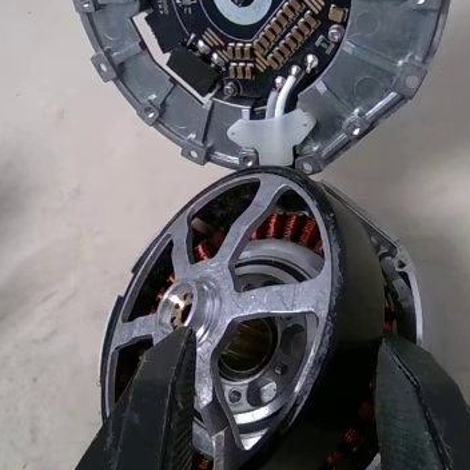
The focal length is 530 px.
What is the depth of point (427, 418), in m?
0.073
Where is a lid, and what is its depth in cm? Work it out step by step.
Pixel: (261, 55)
Edge pixels: (92, 60), (430, 60)
Apparent size = 430 - 92 = 338 px
True size ≈ 8.8 cm
Distance from the camera = focal length · true size / apparent size = 530 · 8.8 / 338 = 13.8 cm
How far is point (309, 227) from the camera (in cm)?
10.6
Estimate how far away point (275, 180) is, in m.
0.113
